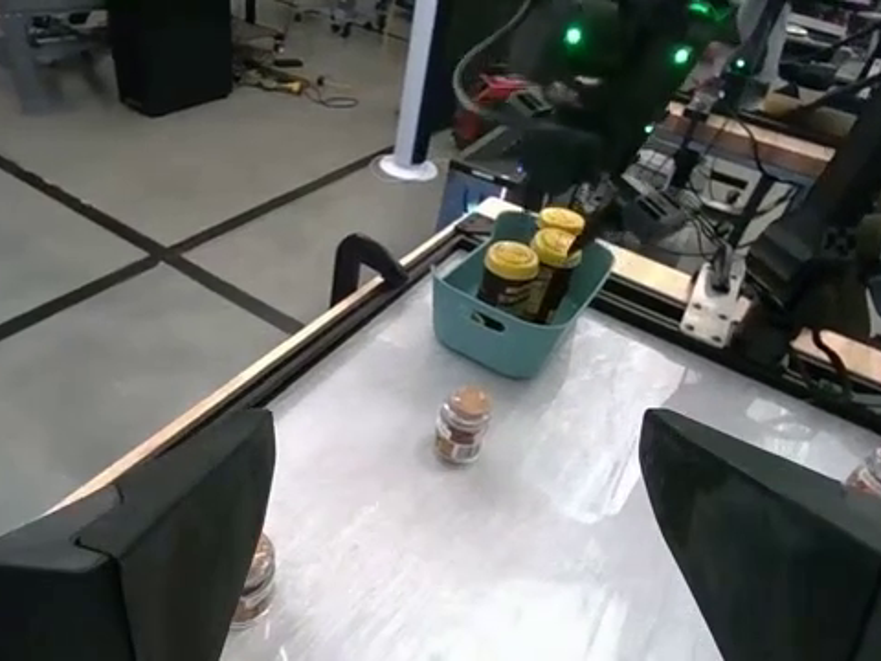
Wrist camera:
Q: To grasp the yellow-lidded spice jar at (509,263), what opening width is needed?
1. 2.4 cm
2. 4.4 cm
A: 2
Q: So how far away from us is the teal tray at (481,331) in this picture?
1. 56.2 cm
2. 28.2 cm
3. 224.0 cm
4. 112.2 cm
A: 1
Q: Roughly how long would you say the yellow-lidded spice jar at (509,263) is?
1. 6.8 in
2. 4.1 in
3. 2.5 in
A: 3
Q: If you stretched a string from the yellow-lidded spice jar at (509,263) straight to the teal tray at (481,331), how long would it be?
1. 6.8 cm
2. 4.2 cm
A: 1
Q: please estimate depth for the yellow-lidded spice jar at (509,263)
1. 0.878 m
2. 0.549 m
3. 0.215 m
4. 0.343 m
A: 2
